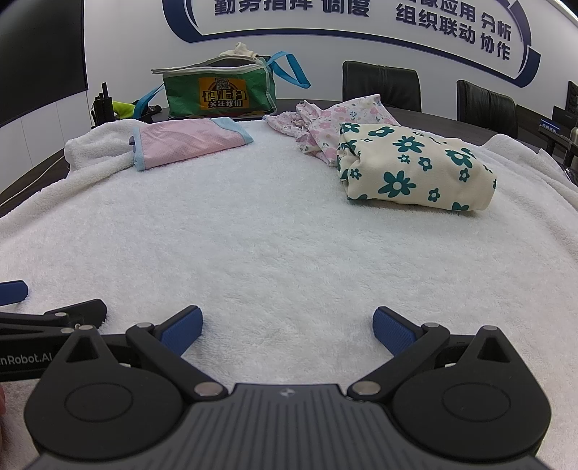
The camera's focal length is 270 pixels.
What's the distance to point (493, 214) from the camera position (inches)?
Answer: 9.9 inches
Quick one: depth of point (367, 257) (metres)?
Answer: 0.193 metres
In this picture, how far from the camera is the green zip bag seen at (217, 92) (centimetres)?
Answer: 53.3 centimetres
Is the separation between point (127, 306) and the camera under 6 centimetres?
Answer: no
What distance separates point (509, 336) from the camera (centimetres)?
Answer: 12.9 centimetres
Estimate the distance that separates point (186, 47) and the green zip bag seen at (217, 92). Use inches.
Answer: 83.4 inches
